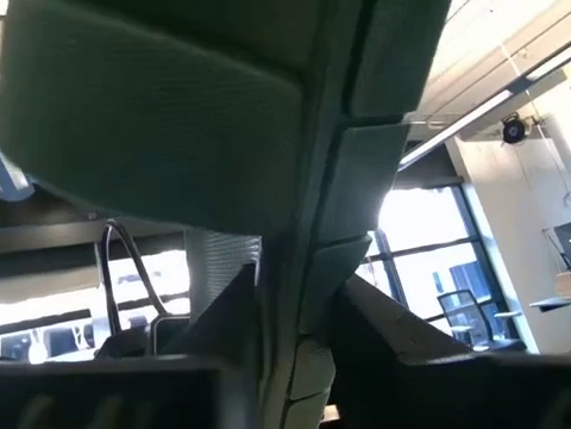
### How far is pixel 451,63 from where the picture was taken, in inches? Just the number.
143.1

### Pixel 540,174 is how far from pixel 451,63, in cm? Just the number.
204.3

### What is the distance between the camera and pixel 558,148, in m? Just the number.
4.621

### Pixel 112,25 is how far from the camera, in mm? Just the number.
60

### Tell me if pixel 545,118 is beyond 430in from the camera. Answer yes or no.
no

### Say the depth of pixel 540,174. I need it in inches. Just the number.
185.2

